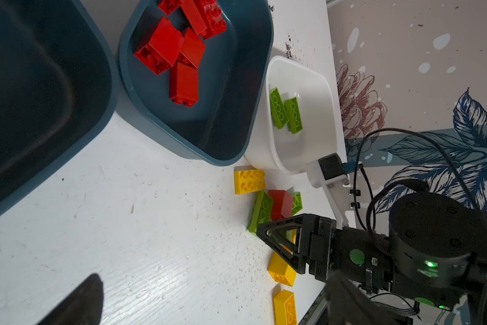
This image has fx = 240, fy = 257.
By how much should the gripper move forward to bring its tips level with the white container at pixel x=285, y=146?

Roughly 35.1 cm

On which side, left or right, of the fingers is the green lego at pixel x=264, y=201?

Right

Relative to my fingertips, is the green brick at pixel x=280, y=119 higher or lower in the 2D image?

Higher

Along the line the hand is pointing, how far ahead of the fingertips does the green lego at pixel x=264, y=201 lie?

Roughly 24.3 cm

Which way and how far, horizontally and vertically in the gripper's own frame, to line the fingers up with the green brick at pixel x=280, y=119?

12.6 cm to the right; 6.8 cm down

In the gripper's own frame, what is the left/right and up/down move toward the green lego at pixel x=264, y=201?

8.3 cm to the right; 15.6 cm down

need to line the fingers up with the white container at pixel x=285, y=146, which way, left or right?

Right

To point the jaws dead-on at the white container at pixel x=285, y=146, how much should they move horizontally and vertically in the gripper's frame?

14.2 cm to the right; 12.0 cm down

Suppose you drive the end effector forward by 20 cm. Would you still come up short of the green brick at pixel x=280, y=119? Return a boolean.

True

